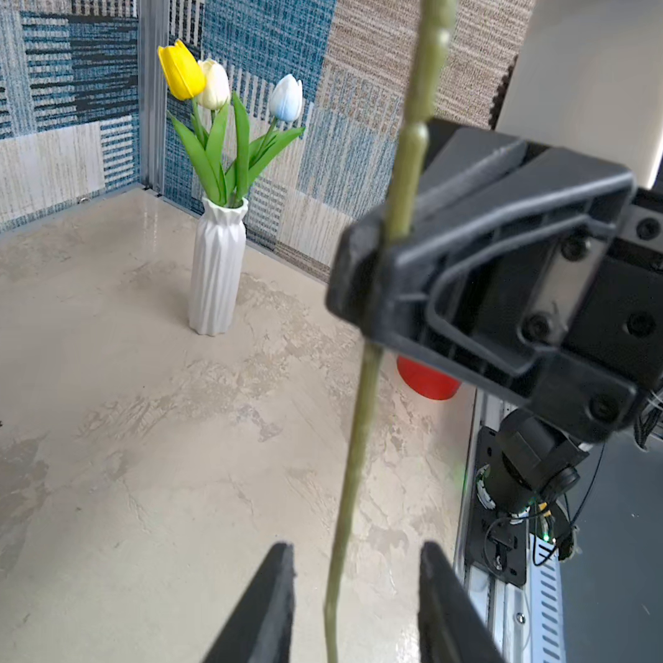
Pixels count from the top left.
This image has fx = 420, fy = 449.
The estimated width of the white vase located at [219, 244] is 5.8 cm.
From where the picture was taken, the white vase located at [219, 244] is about 49.1 cm away.
